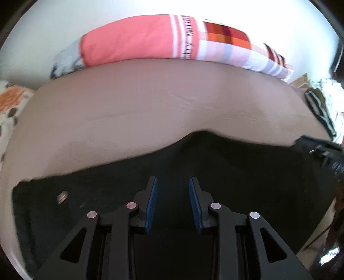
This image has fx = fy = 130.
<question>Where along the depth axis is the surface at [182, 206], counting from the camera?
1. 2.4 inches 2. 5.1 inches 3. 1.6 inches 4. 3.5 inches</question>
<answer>2. 5.1 inches</answer>
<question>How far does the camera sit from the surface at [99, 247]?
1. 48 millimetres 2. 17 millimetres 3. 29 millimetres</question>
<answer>1. 48 millimetres</answer>
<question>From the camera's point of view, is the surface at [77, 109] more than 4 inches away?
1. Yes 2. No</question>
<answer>1. Yes</answer>
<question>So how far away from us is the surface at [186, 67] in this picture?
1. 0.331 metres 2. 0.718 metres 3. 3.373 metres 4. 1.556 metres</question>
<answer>1. 0.331 metres</answer>
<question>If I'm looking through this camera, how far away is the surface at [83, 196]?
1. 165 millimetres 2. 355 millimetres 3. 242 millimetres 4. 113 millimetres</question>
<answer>4. 113 millimetres</answer>
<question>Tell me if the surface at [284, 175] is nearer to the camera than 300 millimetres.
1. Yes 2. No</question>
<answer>1. Yes</answer>
